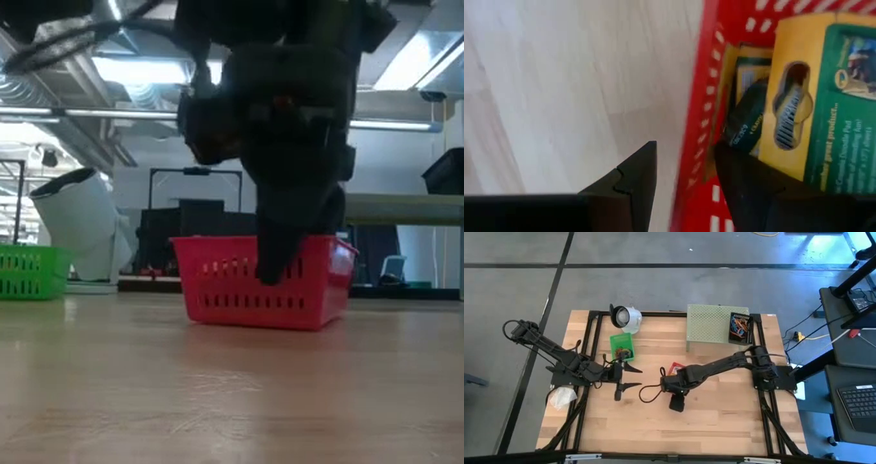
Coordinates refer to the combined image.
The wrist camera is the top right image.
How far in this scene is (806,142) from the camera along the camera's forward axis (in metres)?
0.074

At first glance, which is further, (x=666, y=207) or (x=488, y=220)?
(x=666, y=207)

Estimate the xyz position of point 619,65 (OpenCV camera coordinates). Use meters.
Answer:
(-0.032, -0.032, 0.136)

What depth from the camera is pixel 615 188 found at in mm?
60

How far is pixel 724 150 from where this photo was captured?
0.096 m

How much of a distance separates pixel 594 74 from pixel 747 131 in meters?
0.104

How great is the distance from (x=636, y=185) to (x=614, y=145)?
0.091m

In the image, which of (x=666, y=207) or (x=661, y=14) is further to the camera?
(x=666, y=207)

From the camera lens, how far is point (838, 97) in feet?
0.231

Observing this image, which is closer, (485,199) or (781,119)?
(485,199)

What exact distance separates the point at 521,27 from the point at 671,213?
0.169m

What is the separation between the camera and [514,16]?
0.146 meters

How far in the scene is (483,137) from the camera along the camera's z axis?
6.84 inches

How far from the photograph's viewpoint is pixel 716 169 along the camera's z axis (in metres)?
0.106

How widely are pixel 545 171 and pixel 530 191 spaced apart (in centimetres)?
2.6

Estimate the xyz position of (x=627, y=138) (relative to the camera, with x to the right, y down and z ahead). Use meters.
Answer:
(-0.028, 0.016, 0.144)

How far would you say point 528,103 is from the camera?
15.7 cm
